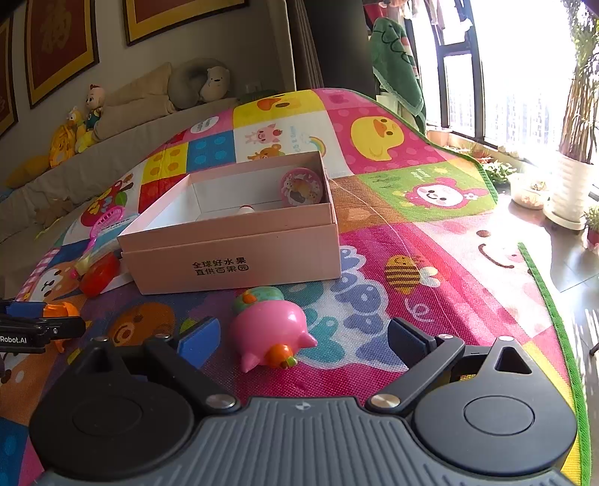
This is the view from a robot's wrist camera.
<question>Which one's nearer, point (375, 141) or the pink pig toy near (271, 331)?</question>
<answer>The pink pig toy near (271, 331) is closest.</answer>
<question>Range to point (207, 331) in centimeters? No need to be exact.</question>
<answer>The depth is 11 cm.</answer>
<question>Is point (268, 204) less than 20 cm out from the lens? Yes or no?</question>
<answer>No</answer>
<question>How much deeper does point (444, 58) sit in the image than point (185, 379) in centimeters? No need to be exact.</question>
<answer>Around 211 cm, I think.</answer>
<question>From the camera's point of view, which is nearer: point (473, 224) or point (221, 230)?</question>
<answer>Point (221, 230) is nearer the lens.</answer>
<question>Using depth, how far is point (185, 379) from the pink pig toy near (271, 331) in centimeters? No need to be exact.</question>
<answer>About 9 cm apart.</answer>
